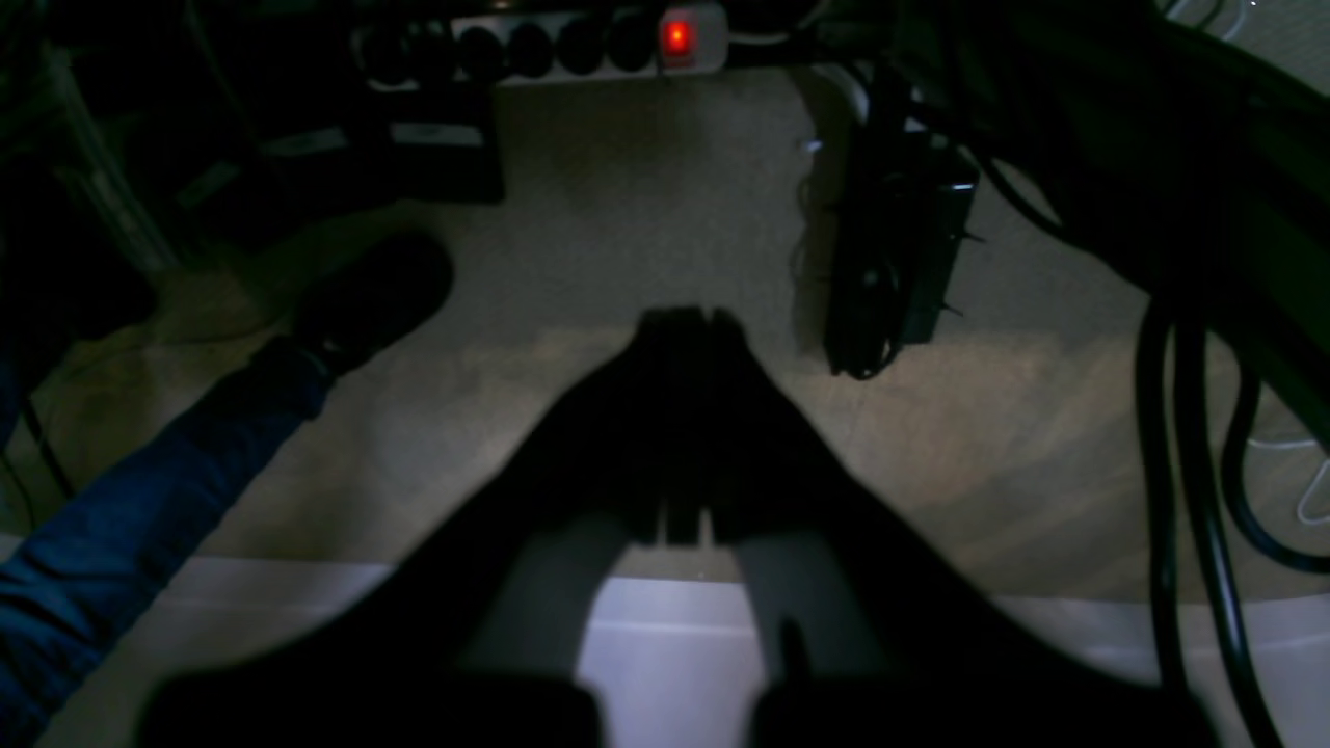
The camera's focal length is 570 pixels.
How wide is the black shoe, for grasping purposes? Just about 102mm.
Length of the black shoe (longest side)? Around 193mm long.
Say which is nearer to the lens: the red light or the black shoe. The red light, by the look of it.
